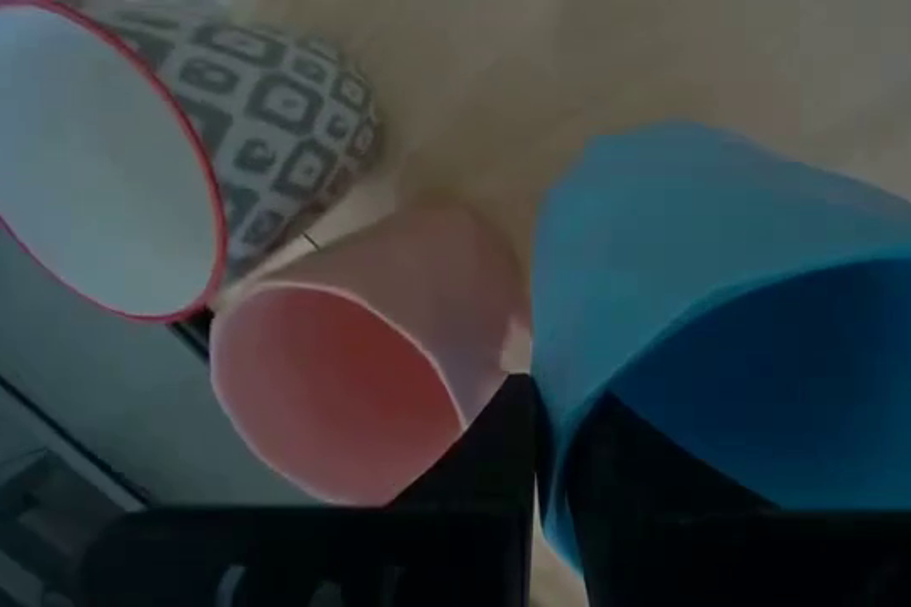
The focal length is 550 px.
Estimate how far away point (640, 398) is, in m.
0.14
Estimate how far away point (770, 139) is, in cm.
17.9
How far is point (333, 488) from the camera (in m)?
0.18
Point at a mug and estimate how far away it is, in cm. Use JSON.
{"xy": [358, 343], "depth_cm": 20.4}
